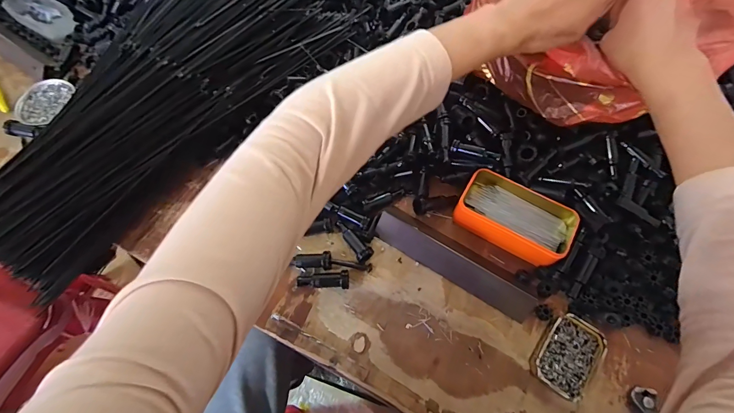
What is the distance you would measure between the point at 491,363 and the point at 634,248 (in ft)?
0.77

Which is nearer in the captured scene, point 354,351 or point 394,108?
point 394,108

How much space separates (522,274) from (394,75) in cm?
30.7

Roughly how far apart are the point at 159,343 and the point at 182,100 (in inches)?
15.29

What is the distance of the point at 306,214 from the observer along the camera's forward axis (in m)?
0.27

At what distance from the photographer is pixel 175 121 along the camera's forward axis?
0.47 metres

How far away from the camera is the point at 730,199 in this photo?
248 millimetres

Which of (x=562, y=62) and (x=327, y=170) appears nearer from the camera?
(x=327, y=170)

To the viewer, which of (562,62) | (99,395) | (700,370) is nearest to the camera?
(99,395)

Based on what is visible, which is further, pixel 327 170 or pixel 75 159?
pixel 75 159

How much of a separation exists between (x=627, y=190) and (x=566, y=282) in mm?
154

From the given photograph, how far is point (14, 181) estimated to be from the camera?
15.97 inches

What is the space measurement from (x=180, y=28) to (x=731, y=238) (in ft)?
2.08

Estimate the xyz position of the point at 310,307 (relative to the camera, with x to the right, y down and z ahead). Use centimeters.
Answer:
(-7.2, 12.8, 44.4)

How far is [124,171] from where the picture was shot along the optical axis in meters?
0.45

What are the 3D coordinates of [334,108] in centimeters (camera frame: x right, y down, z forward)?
(-2.4, -7.4, 26.5)

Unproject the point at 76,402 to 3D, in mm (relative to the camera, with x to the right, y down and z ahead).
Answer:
(-130, 88, 158)

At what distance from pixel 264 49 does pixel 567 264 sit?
0.51 metres

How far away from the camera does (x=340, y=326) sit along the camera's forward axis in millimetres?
437

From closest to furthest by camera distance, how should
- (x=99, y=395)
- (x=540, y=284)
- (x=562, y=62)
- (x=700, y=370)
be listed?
(x=99, y=395) → (x=700, y=370) → (x=562, y=62) → (x=540, y=284)

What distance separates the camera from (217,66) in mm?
492

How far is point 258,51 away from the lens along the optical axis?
0.51m

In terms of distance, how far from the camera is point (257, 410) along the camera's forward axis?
48.5 centimetres
